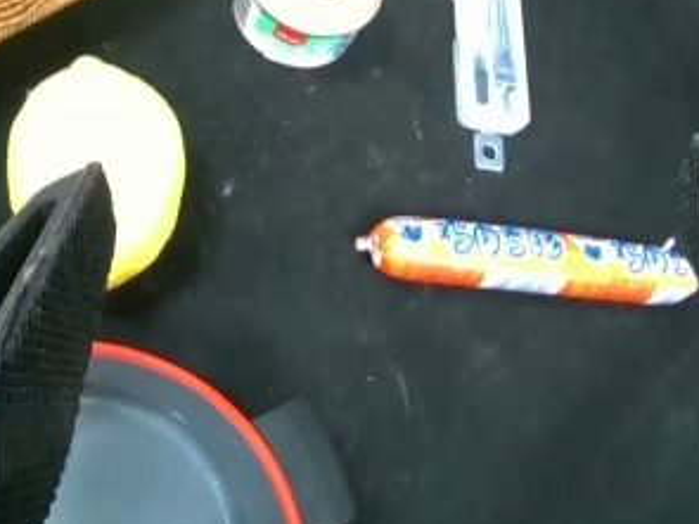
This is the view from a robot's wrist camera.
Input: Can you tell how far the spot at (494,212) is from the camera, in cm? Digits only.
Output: 37.3
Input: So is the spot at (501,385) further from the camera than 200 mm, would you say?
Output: yep
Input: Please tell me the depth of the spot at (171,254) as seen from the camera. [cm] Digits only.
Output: 31.6
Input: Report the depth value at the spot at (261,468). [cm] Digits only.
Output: 24.6
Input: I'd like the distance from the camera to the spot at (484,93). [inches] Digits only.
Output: 15.2
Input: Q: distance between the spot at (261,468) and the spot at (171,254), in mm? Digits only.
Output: 107
